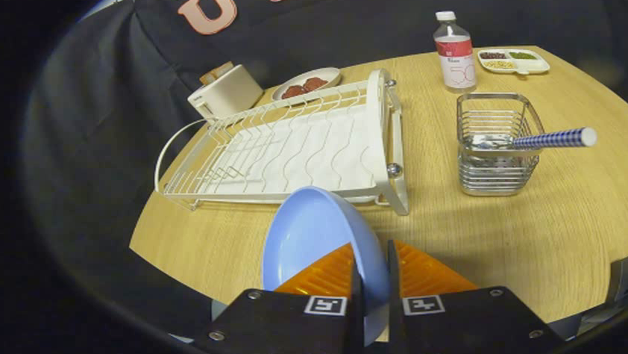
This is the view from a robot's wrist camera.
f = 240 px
### Is pixel <168, 94> nearer the camera than pixel <485, 168> is?
No

### What depth does the camera see pixel <303, 16> at? Reply in plain English.
The estimated depth of pixel <303, 16> from the camera is 54.3 cm.

### If I'm looking through this camera, how far away is pixel <402, 181>? Reply in plain English.
Looking through the camera, pixel <402, 181> is about 27.9 cm away.

### Please determine how far apart pixel <402, 181> and pixel <430, 110> are. Reply in plain English.
The distance from pixel <402, 181> to pixel <430, 110> is 18.4 cm.

### Estimate how far from the lens pixel <485, 69> is. Reply in plain English.
The z-distance from the camera to pixel <485, 69> is 36.2 cm.

### What's the range from the camera to pixel <303, 116>? Reply in plain English.
Relative to the camera, pixel <303, 116> sits at a depth of 49.7 cm.

### What's the z-distance of pixel <430, 110> from the camera? Reply in plain English.
Seen from the camera, pixel <430, 110> lies at a depth of 36.4 cm.

### Compute the norm of the vector from pixel <303, 16> to pixel <485, 69>. Reply in plain English.
Pixel <303, 16> and pixel <485, 69> sit about 50.8 cm from each other.

